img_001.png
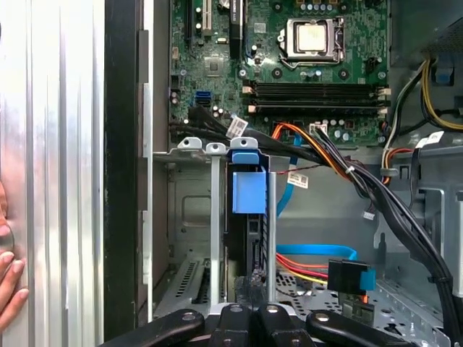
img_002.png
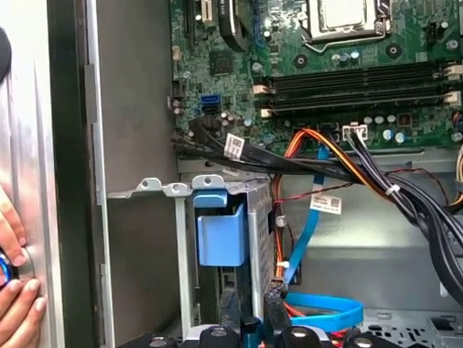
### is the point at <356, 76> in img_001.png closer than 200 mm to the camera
no

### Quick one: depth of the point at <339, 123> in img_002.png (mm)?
roughly 300 mm

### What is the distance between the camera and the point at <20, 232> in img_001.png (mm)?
roughly 342 mm

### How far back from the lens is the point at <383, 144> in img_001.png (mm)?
roughly 322 mm

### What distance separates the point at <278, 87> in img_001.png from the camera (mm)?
roughly 313 mm

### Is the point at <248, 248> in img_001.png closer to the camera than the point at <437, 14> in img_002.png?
yes

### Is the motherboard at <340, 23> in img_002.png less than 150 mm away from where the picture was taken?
no

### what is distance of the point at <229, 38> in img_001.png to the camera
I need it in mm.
roughly 256 mm

